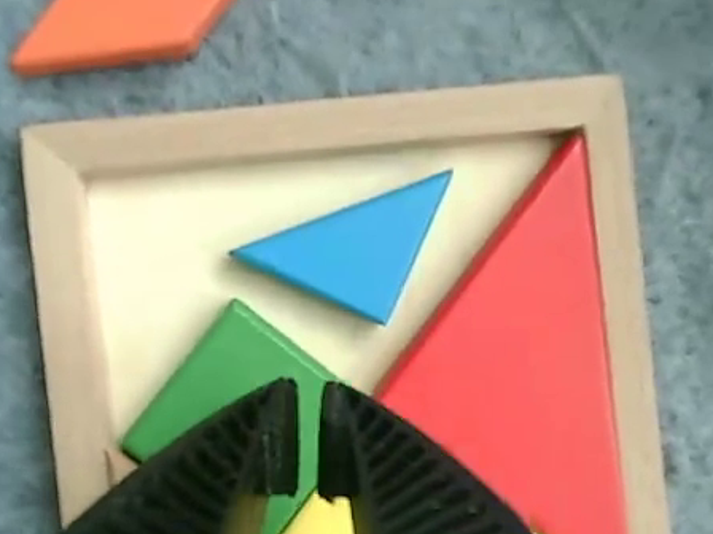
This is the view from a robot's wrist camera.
- the blue triangle located at x=350, y=247 depth estimate: 14.4 centimetres
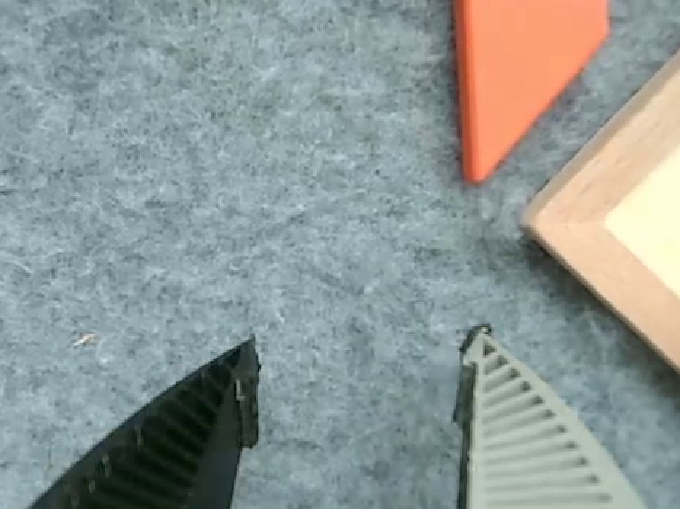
- the orange parallelogram located at x=526, y=18 depth estimate: 11.9 centimetres
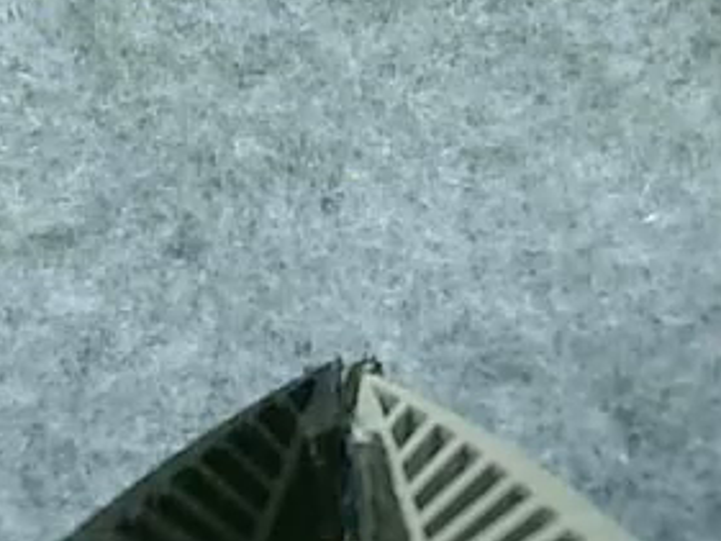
- the spot at pixel x=6, y=452 depth estimate: 14.1 centimetres
